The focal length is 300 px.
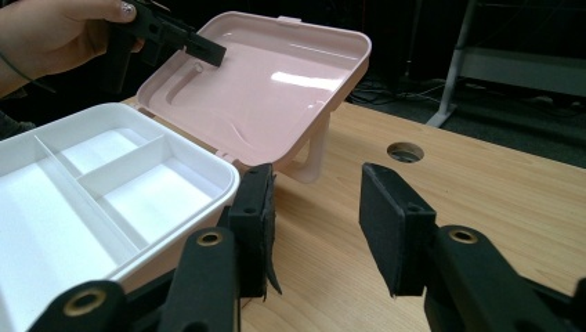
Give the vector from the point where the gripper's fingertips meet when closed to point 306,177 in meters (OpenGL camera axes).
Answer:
(0.005, -0.006, -0.194)

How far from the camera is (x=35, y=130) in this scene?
0.888 ft

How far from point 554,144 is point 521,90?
0.452 m

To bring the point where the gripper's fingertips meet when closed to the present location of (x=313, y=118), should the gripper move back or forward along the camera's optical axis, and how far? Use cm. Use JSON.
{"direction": "forward", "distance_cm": 13.7}

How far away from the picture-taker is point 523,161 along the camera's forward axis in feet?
1.275

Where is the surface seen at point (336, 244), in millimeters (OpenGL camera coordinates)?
(46, -81, -311)

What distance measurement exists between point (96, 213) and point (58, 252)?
3.1 cm

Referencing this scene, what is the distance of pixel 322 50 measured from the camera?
31.3cm

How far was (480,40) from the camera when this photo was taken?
1618 millimetres

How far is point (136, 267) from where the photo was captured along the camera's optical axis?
15.1 centimetres

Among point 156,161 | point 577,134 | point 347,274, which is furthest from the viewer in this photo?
point 577,134

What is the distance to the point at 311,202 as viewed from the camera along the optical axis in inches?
14.19

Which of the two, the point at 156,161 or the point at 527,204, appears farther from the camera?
the point at 527,204

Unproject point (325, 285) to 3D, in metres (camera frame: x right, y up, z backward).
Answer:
(0.030, -0.110, -0.276)

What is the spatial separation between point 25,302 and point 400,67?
2027 mm

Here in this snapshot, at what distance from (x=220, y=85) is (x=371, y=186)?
0.279m

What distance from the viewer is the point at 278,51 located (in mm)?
339

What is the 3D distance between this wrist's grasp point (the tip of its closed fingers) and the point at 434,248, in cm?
5.0

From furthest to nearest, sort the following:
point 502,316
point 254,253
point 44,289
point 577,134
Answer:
point 577,134 > point 44,289 > point 254,253 > point 502,316

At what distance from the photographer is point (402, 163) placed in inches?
15.87

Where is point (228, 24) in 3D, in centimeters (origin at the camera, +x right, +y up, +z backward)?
(-7.8, 17.3, -36.5)

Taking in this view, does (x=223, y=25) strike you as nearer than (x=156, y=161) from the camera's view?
No

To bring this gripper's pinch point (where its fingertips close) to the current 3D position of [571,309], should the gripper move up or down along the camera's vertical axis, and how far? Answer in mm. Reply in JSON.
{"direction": "down", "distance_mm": 21}

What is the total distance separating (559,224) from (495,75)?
140.5 centimetres

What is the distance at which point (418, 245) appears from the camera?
0.241 ft

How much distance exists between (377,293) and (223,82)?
26.6 centimetres

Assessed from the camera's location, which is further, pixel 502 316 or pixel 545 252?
pixel 545 252
